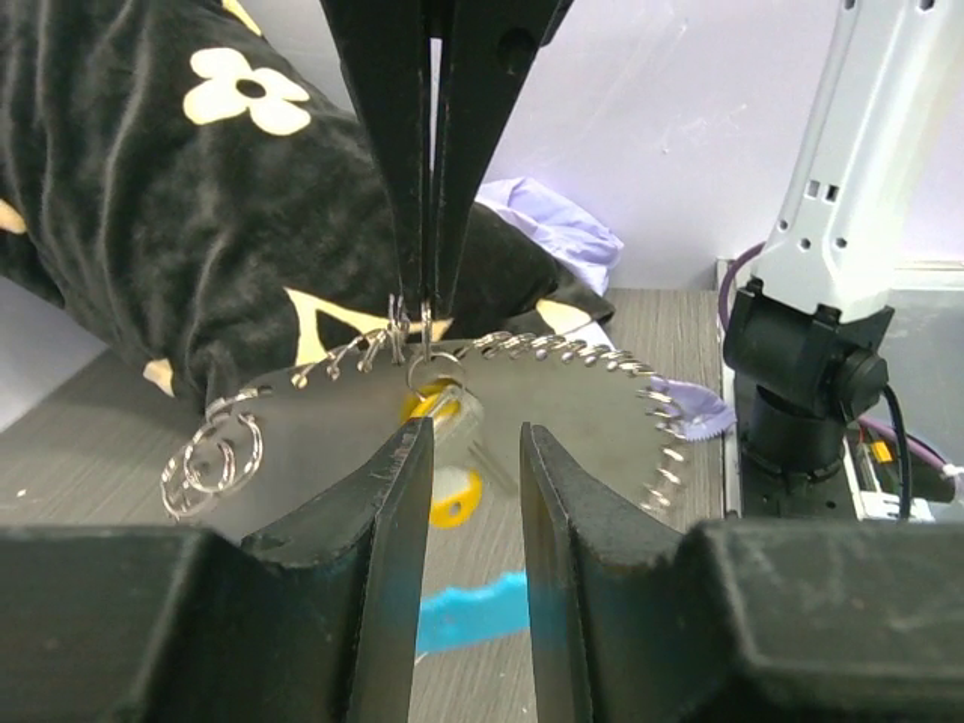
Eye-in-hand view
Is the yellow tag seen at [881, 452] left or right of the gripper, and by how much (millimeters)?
right by 303
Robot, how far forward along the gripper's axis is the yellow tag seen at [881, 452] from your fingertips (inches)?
6
